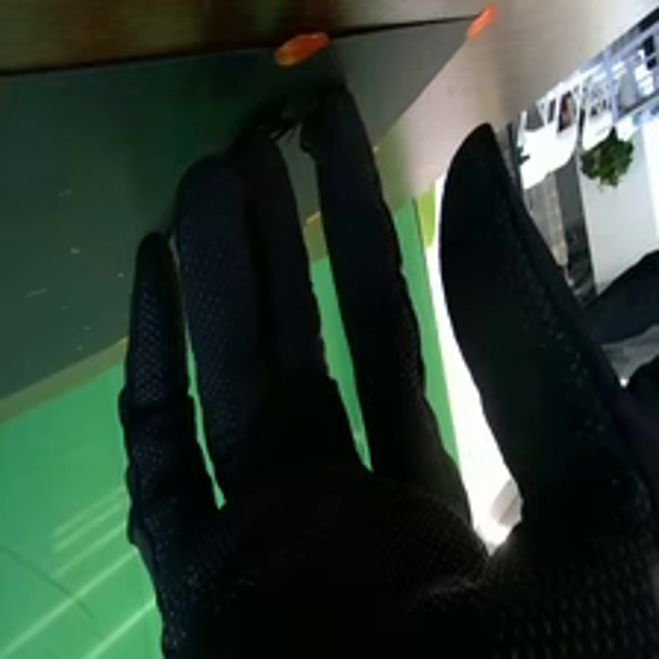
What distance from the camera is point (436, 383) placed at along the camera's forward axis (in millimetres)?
1191

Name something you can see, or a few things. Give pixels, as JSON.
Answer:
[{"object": "green plant", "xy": [607, 157]}, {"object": "orange marker", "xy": [301, 48]}]

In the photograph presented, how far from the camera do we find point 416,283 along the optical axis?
44.36 inches
